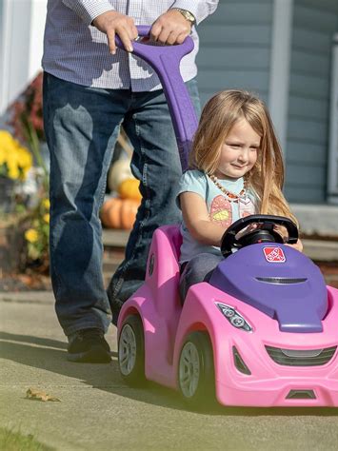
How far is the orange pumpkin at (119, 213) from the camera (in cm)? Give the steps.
Edge pixels: (100, 212), (137, 212)
True size ≈ 25.5 cm
Size in the image = 137 - 100 = 37 px
Focal length ≈ 2010 px
Depth = focal length * true size / size in the image = 2010 * 25.5 / 37 = 1385.3 cm
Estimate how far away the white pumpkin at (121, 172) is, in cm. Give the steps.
Edge pixels: (117, 160), (116, 191)
True size ≈ 23.4 cm
Size in the image = sqrt((117 - 116)^2 + (191 - 160)^2) = 31 px
Depth = focal length * true size / size in the image = 2010 * 23.4 / 31 = 1517.2 cm
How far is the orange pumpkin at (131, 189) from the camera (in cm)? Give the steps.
Edge pixels: (130, 177), (130, 200)
True size ≈ 15.8 cm
Size in the image = 200 - 177 = 23 px
Depth = focal length * true size / size in the image = 2010 * 15.8 / 23 = 1380.8 cm
